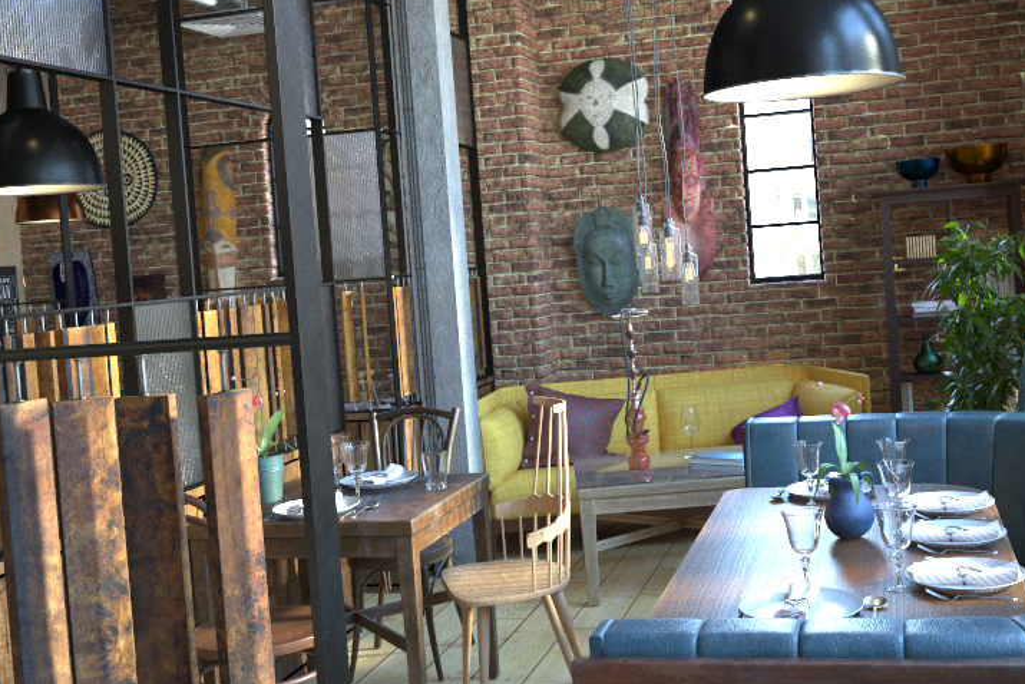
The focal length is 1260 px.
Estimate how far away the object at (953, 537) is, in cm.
329.7
